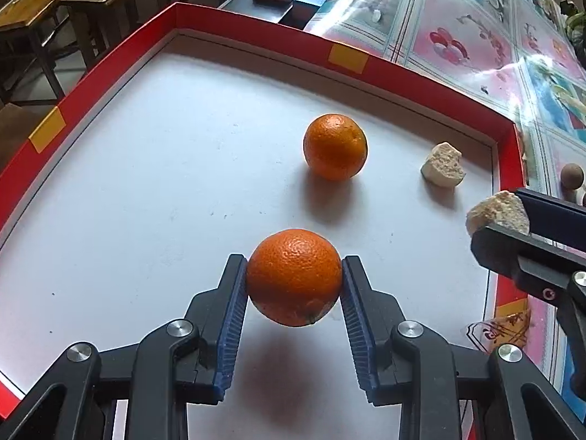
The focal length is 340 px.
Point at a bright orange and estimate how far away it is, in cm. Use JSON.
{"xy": [294, 276], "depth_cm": 10.2}
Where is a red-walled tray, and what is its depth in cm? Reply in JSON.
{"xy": [409, 82], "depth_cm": 20.8}
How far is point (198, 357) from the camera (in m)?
0.07
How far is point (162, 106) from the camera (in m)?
0.19
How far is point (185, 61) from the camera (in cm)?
21.8
